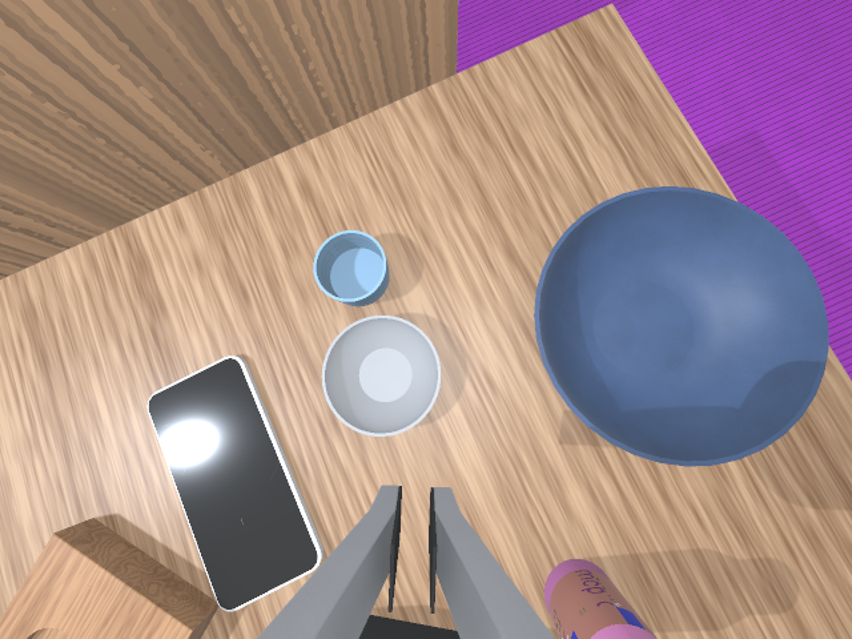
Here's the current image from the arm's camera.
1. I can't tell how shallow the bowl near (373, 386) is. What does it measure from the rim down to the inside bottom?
1.9 centimeters.
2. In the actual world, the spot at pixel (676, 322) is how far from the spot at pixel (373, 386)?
22.0 centimeters.
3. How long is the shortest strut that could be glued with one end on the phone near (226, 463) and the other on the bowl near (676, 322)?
18.8 centimeters.
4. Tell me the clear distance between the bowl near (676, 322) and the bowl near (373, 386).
6.6 centimeters.
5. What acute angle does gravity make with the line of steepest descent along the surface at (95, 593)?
90 degrees.
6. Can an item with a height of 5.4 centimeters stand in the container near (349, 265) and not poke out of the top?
No.
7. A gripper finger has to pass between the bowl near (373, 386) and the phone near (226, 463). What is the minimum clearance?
5.2 centimeters.
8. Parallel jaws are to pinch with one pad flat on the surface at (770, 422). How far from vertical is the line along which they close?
68 degrees.
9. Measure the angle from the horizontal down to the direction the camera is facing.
81 degrees.
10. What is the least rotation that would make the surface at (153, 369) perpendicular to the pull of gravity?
0 degrees.
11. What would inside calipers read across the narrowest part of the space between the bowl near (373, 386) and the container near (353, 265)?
1.2 centimeters.
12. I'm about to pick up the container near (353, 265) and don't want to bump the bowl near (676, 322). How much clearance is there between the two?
10.0 centimeters.
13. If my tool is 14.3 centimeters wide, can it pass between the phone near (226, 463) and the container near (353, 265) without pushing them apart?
No.
